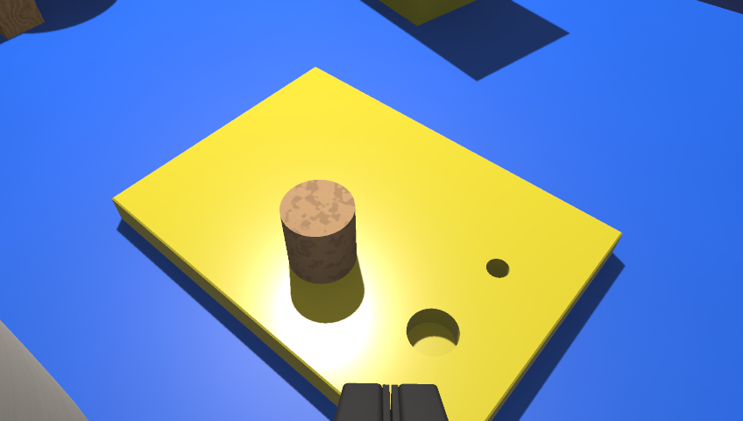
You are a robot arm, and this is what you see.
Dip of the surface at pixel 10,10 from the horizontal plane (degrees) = 90
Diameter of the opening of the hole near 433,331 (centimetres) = 1.4
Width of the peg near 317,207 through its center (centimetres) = 2.0
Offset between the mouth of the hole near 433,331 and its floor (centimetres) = 0.8
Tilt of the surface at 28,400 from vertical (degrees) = 1
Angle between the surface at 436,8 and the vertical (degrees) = 0
